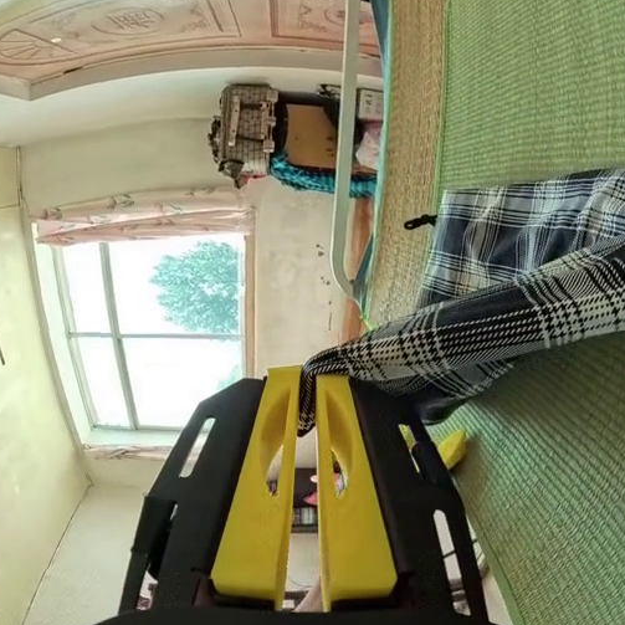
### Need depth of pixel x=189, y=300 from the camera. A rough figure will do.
2.94 meters.

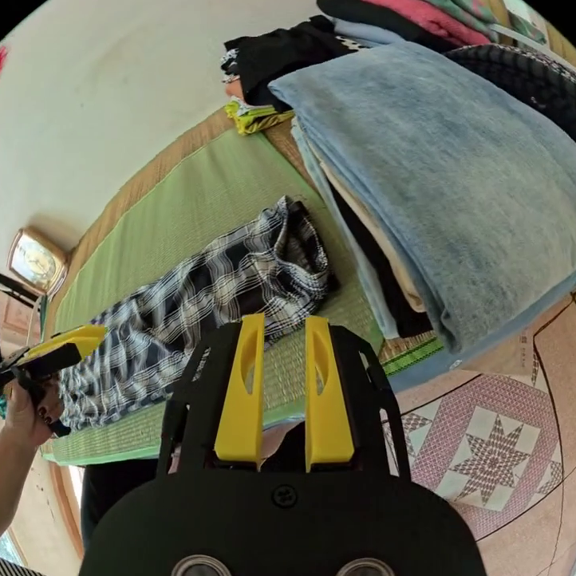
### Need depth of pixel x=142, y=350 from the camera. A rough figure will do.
0.34 meters.

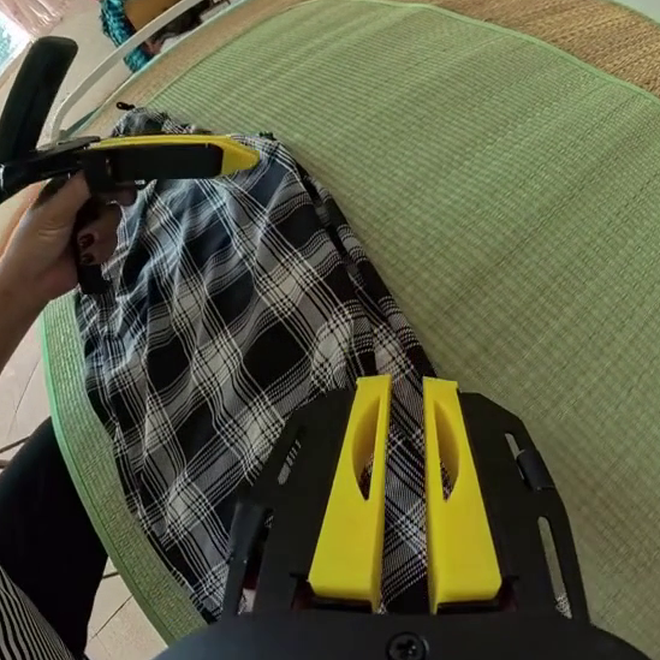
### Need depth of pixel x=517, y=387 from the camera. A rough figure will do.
0.18 meters.

